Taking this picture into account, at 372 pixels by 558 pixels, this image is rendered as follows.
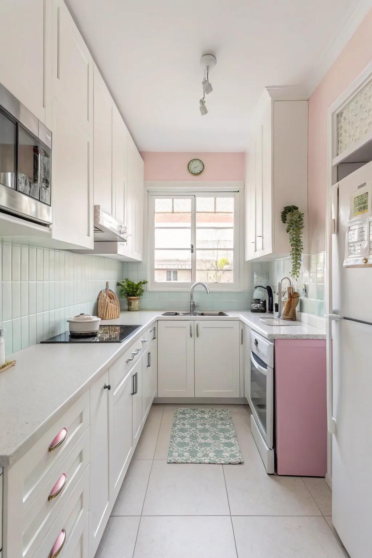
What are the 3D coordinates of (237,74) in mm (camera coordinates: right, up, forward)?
(360, 1440, 2193)

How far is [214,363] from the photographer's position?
3.07 meters

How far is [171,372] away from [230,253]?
5.05ft

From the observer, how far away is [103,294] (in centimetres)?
279

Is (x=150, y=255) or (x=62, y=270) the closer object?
(x=62, y=270)

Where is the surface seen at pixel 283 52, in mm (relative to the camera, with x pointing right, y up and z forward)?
(623, 1440, 1981)

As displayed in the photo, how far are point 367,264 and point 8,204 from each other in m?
1.25

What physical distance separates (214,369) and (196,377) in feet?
0.66

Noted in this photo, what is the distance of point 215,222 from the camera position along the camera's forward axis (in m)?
3.70

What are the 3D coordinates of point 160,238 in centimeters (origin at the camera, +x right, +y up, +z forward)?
(-31, 49, 371)

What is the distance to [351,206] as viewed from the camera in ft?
4.25

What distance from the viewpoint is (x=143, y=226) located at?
3.65m

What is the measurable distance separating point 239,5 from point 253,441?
2800mm

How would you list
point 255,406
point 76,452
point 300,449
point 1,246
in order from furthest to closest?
1. point 255,406
2. point 300,449
3. point 1,246
4. point 76,452

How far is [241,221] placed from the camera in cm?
366

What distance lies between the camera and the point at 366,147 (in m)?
1.29

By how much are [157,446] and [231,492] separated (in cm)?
70

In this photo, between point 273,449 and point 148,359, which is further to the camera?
point 148,359

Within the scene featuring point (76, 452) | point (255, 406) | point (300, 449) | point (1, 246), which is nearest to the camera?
point (76, 452)

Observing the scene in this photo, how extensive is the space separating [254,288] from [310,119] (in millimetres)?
1828

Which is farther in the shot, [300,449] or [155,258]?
[155,258]

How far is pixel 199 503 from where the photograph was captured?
1.73m

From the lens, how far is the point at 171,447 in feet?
7.57
